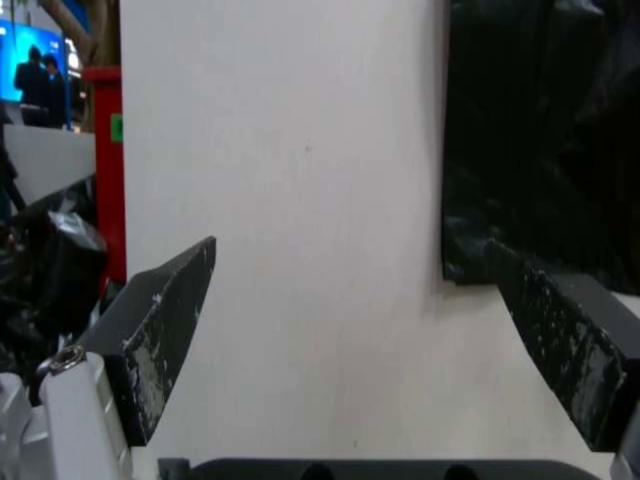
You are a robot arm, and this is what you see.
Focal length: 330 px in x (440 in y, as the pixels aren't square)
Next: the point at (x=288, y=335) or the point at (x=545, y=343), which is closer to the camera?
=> The point at (x=545, y=343).
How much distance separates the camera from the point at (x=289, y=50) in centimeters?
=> It's roughly 42.7 cm from the lens.
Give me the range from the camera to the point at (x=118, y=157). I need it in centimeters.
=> 62.9 cm or so.
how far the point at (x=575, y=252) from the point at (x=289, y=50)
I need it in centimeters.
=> It comes to 40.0 cm.
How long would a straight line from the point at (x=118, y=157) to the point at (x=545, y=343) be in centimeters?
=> It comes to 71.9 cm.
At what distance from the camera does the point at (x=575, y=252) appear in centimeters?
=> About 38.7 cm from the camera.
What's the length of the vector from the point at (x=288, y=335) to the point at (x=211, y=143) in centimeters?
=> Around 23.4 cm.
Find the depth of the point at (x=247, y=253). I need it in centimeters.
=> Roughly 47.3 cm.
